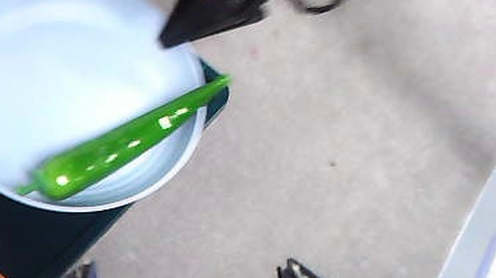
Q1. Right or left: which direction should I push the plate at <37, 55> to widen its gap from the photo's centre line?
A1. Left

Q2. Could the gripper sweep through the whole right half of the photo and hit the pepper at <122, 144>?
A2. No

